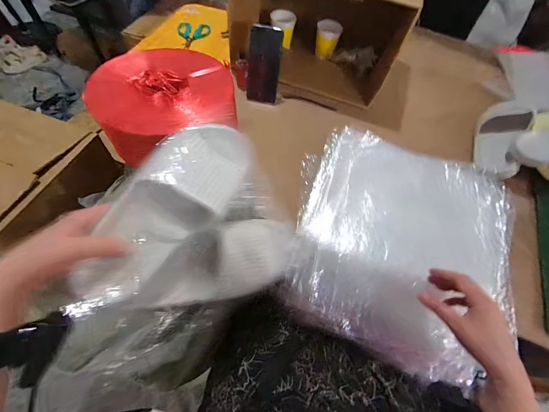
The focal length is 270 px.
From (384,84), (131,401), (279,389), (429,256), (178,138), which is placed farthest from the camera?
(384,84)

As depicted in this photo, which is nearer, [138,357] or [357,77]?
[138,357]

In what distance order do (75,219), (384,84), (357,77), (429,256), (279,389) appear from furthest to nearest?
1. (357,77)
2. (384,84)
3. (429,256)
4. (279,389)
5. (75,219)

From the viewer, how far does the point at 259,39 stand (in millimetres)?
635

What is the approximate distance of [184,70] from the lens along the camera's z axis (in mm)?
553

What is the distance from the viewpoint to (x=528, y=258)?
52.9 cm

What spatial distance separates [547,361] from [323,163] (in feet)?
1.718

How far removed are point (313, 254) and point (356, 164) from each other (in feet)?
0.687

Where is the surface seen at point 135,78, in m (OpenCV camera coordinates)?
(-0.275, -0.251, 0.529)

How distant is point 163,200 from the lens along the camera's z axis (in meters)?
0.333

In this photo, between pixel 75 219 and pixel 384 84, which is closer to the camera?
pixel 75 219

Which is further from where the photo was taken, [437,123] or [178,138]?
[437,123]

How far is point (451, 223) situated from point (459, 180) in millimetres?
107

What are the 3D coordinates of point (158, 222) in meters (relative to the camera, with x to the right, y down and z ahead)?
(-0.146, 0.021, 0.338)

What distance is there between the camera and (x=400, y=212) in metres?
0.517

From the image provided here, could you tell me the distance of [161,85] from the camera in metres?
0.496

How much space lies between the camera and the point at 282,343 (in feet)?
1.658

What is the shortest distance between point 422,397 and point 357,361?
0.123 meters

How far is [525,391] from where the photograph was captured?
1.051ft

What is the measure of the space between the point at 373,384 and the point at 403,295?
156mm

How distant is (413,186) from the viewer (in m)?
0.540

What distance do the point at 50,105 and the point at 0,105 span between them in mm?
989

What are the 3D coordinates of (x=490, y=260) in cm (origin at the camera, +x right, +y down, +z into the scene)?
(38.9, 9.8, 48.4)
